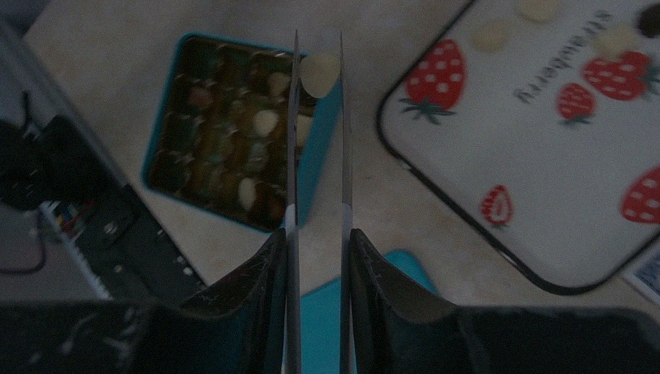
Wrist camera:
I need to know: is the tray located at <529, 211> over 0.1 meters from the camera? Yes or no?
Yes.
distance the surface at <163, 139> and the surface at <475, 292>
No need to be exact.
0.37 meters.
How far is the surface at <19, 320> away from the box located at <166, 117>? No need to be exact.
0.38 meters.
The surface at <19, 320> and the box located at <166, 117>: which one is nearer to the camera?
The surface at <19, 320>.
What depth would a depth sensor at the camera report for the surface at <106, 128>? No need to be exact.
0.46 meters.
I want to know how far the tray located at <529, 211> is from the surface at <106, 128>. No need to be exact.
0.53 meters.
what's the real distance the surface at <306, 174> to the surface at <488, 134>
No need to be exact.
0.19 meters.
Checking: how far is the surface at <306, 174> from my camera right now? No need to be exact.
0.34 meters.
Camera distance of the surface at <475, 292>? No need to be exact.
0.33 meters.
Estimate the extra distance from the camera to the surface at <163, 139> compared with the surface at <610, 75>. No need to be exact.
0.07 meters.
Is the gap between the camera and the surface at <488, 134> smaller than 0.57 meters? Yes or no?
Yes.
